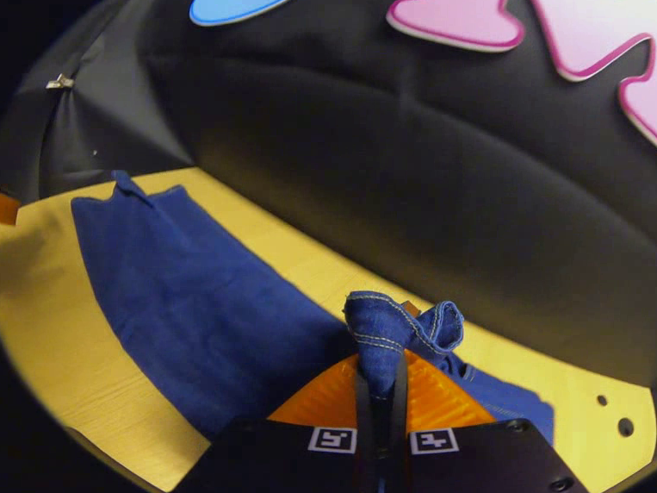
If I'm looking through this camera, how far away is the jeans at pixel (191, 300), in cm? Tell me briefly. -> The depth of the jeans at pixel (191, 300) is 21 cm.
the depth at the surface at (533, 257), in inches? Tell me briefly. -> From the lens, the surface at (533, 257) is about 9 in away.
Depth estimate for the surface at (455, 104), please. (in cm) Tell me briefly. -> The distance between the lens and the surface at (455, 104) is 19 cm.
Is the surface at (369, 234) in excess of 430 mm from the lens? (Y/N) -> N
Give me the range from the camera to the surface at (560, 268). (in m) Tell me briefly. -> Along the camera's viewing axis, the surface at (560, 268) is 0.20 m out.
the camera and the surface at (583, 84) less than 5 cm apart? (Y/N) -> N
